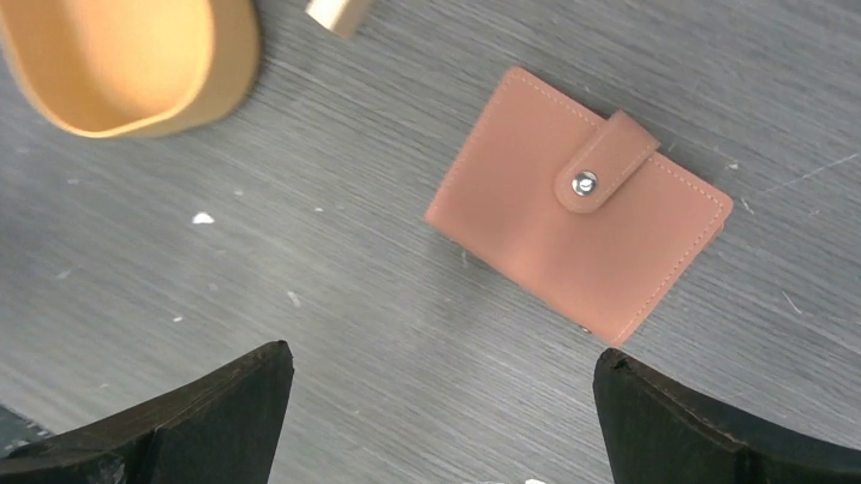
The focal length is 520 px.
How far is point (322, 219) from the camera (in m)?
0.261
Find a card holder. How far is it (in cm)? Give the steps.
Position in the image: (563, 201)
Opposite edges: (472, 132), (681, 273)
Size in the image = √((681 - 472)² + (273 - 132)²) = 252 px
Real size ≈ 10.3 cm
Depth = focal length · real size / size in the image = 520 · 10.3 / 252 = 21.3 cm
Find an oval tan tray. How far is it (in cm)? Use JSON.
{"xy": [129, 66], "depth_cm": 25.9}
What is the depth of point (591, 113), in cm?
20.5
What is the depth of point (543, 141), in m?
0.210
